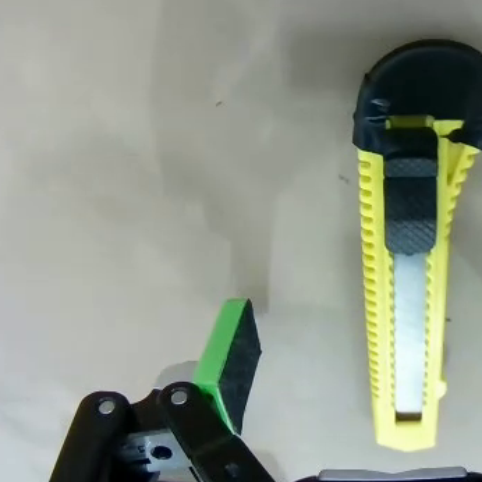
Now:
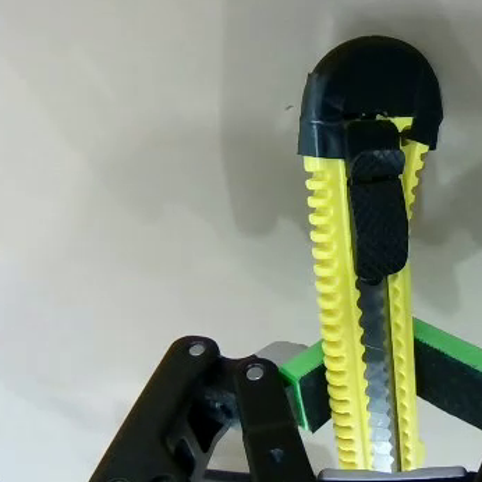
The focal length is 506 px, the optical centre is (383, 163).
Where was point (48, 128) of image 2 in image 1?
out of view
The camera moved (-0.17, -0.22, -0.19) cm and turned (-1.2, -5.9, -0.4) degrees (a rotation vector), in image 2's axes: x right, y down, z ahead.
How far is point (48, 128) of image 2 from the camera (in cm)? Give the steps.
Match in image 1: out of view, so can't triangulate
Depth ≈ 14.4 cm
